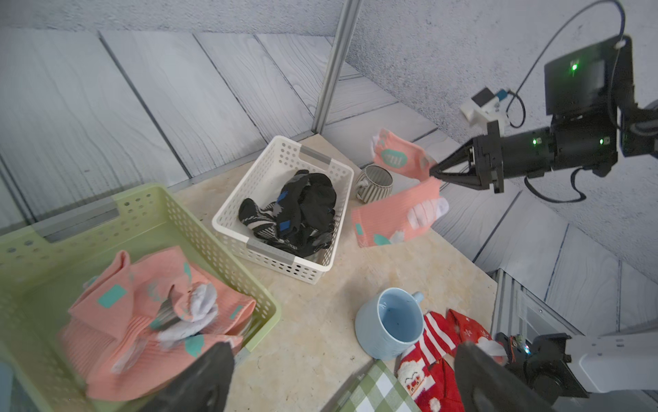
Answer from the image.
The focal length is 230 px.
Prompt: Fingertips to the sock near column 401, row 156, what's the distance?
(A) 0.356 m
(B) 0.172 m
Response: A

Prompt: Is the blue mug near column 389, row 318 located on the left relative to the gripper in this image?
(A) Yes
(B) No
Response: B

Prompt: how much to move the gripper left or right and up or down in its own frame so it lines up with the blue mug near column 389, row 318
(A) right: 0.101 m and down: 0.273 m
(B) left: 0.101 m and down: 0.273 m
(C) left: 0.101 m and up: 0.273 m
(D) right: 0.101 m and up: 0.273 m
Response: A

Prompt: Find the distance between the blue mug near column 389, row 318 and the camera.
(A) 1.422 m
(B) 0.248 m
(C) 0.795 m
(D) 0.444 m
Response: D

